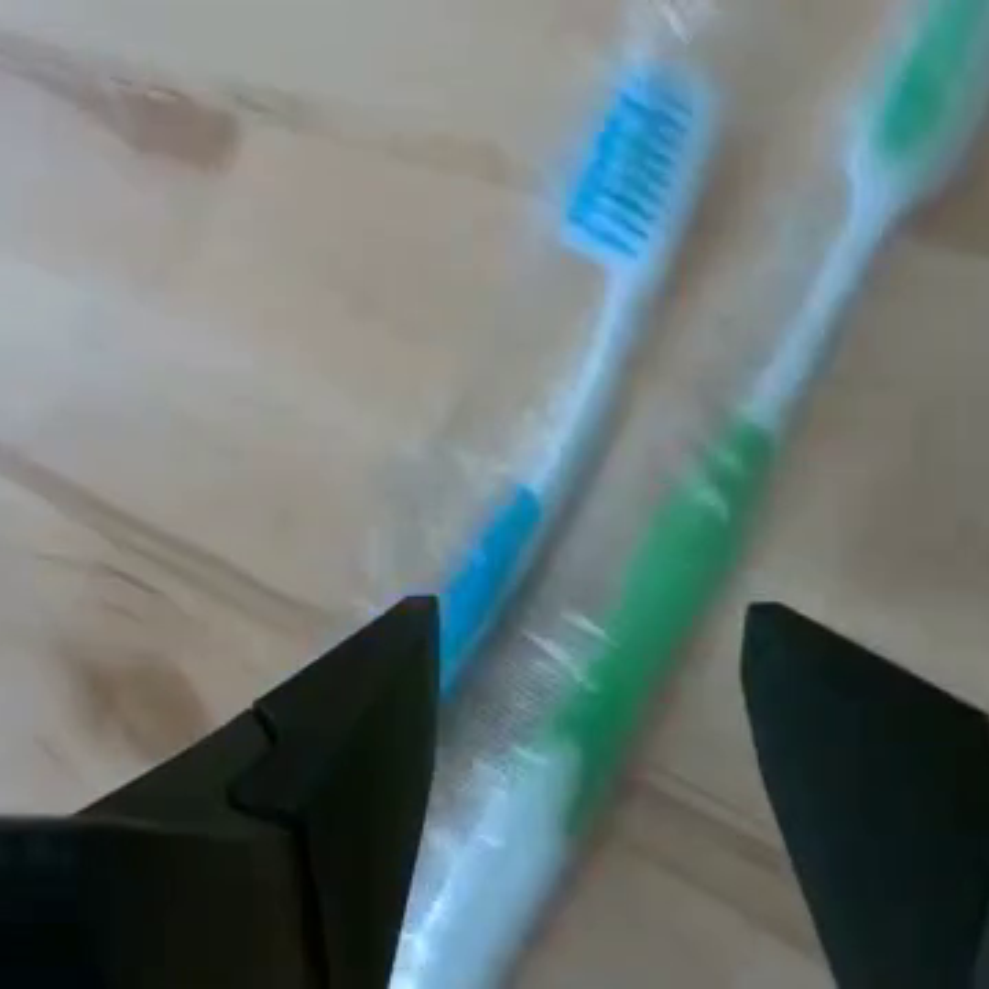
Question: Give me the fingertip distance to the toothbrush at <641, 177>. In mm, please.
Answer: about 82 millimetres

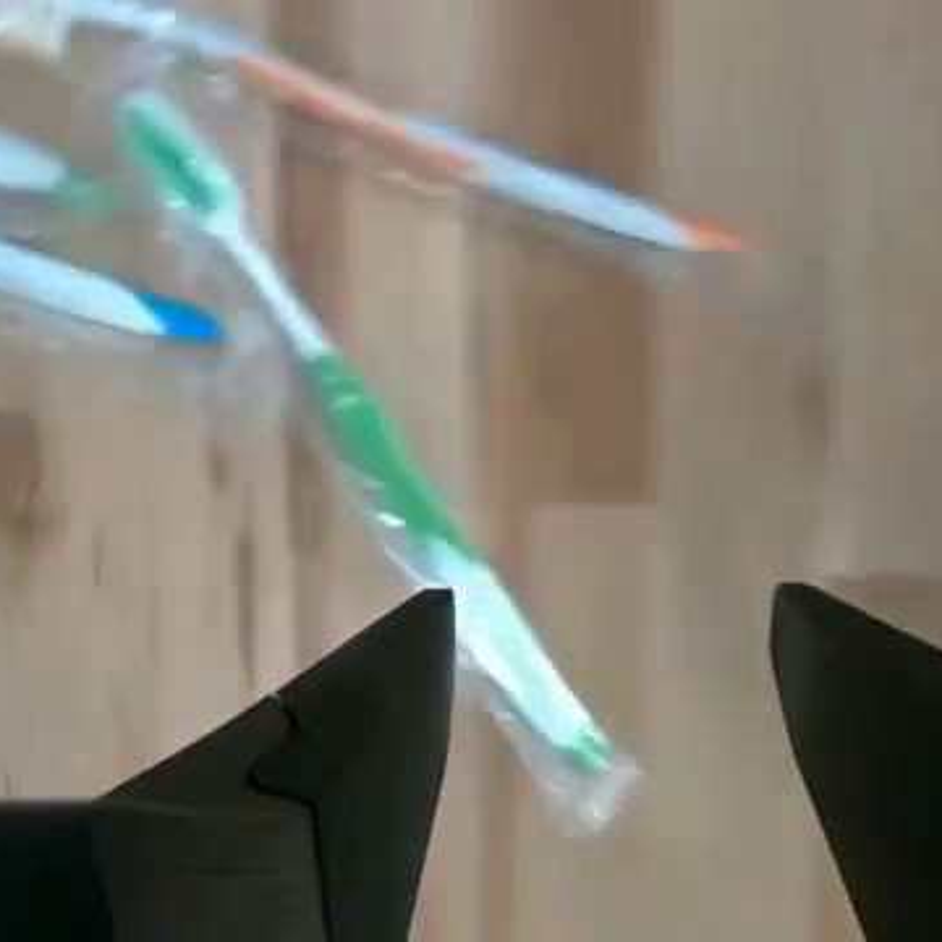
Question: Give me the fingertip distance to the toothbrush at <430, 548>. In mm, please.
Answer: about 105 millimetres

